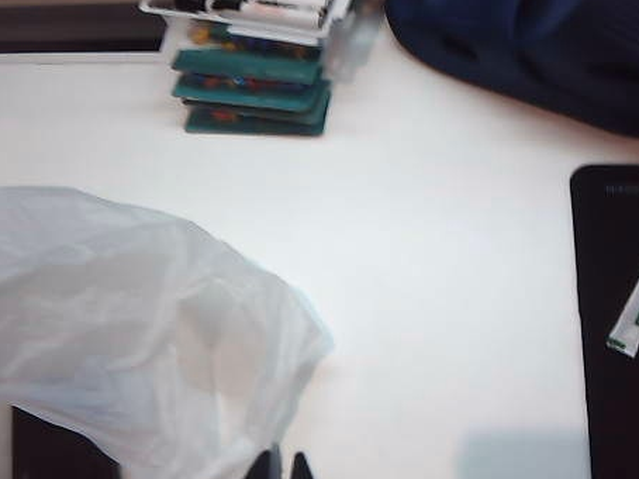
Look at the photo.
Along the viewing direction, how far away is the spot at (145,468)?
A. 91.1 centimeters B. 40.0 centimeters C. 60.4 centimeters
B
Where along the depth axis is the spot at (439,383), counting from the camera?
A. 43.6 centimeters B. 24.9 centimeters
A
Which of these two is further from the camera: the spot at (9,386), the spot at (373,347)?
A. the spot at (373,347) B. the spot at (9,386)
A
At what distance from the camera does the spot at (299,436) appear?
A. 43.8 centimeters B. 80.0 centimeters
A
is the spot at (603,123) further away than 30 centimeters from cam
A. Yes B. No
A
